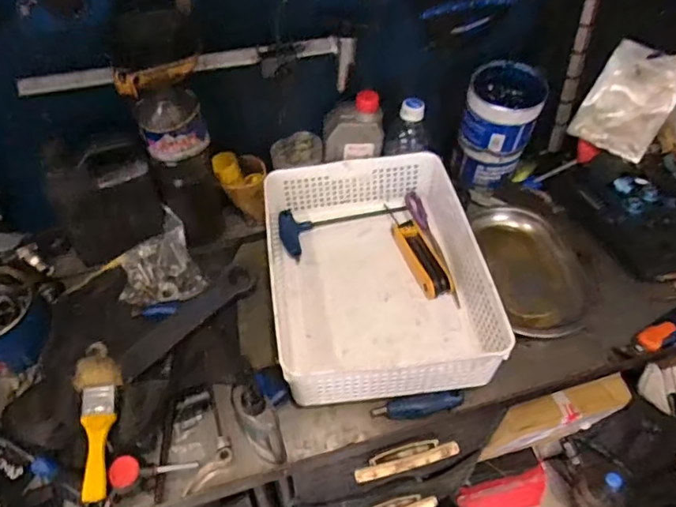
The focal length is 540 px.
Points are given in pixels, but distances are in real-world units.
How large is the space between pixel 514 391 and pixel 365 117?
1.326ft

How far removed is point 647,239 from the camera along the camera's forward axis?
0.775 m

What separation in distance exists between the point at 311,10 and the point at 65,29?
0.902 feet

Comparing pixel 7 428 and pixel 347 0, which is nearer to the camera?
pixel 7 428

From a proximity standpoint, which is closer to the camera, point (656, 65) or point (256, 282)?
point (256, 282)

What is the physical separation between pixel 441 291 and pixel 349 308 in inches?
4.59

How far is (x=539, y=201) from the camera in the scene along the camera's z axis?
84.8 cm

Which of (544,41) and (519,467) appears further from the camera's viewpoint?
(519,467)

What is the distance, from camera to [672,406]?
120.6 cm

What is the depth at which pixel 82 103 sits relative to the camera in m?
0.626

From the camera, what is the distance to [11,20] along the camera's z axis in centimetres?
53.2

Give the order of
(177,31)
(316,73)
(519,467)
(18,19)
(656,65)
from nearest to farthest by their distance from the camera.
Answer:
(18,19) < (177,31) < (316,73) < (656,65) < (519,467)

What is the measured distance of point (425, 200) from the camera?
2.591 ft

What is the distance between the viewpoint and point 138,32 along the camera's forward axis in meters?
0.592

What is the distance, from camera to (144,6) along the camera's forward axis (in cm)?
58.2

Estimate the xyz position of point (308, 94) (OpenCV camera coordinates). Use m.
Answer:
(-0.040, -0.213, 0.728)

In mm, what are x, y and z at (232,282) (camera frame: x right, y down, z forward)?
(-140, 38, 714)

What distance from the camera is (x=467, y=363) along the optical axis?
572mm

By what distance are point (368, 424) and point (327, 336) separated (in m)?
0.113

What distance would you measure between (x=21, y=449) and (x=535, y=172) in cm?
79.1

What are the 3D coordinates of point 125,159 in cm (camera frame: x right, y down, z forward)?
(-26.9, -11.8, 67.4)

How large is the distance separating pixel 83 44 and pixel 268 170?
0.956ft

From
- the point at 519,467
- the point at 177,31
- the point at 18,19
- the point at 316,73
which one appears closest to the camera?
the point at 18,19
